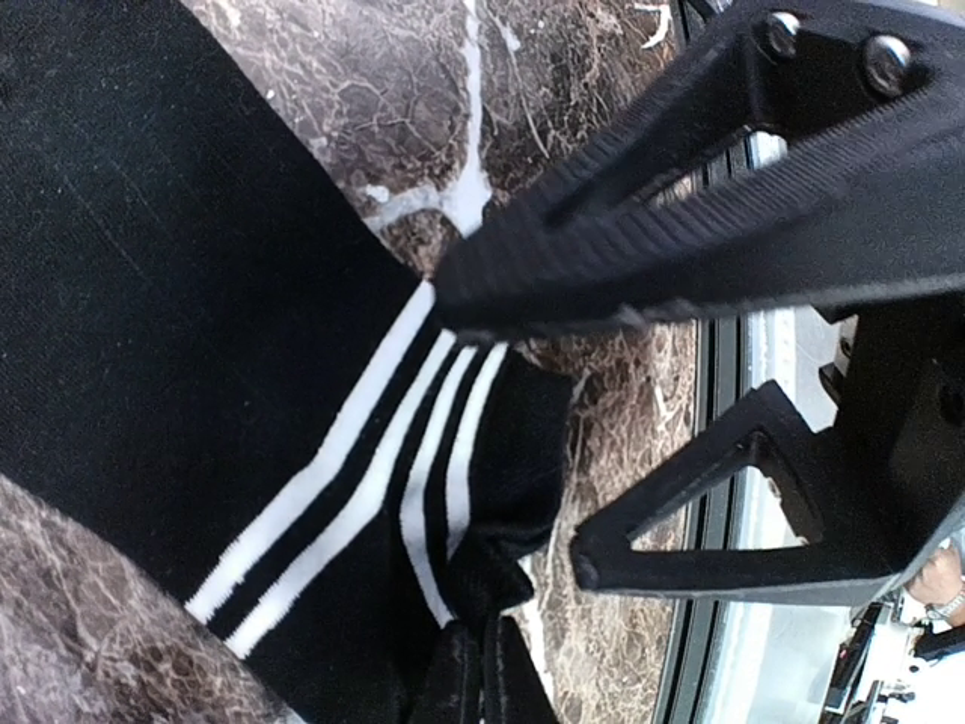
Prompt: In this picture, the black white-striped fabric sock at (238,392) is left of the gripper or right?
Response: Left, no doubt.

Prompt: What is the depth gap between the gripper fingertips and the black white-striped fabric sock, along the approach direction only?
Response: About 12 millimeters along the axis.

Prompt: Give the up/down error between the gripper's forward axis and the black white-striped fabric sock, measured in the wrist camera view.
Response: Jog 46 millimeters up.

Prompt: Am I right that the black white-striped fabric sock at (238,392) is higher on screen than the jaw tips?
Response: Yes.

